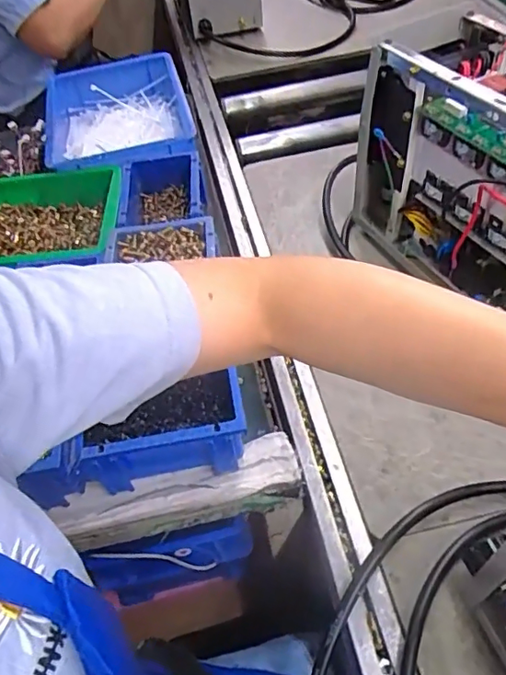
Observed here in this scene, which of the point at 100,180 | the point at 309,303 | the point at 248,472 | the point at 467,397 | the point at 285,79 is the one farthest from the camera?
the point at 285,79

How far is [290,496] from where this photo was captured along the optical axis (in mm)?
464

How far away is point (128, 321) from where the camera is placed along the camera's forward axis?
10.83 inches

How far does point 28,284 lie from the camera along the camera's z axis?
0.27 meters

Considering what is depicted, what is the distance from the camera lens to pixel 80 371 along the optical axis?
26.7 centimetres

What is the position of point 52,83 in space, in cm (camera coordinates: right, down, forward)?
(-34.8, -44.2, 91.9)

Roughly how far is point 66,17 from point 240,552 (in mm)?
1080

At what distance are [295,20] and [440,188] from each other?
1089 mm

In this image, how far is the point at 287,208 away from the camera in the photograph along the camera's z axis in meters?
0.76

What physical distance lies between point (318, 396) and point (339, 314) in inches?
10.89

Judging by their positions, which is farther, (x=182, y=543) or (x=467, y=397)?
(x=182, y=543)

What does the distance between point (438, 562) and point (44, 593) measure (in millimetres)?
329

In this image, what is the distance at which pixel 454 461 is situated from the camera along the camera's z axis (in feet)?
1.63

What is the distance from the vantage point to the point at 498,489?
1.512ft

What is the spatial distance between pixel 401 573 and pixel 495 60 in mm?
490

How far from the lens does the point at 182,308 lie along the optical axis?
291 mm

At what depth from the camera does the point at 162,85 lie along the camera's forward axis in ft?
2.95

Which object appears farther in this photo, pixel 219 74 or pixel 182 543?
pixel 219 74

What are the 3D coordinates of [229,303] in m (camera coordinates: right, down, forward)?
(-0.014, -0.020, 0.306)

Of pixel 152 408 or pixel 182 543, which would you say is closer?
pixel 152 408

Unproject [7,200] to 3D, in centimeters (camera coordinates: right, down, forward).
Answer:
(-33.9, -19.0, 73.1)

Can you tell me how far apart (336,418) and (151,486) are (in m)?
0.19

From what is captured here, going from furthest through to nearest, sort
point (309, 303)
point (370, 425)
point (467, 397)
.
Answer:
1. point (370, 425)
2. point (309, 303)
3. point (467, 397)
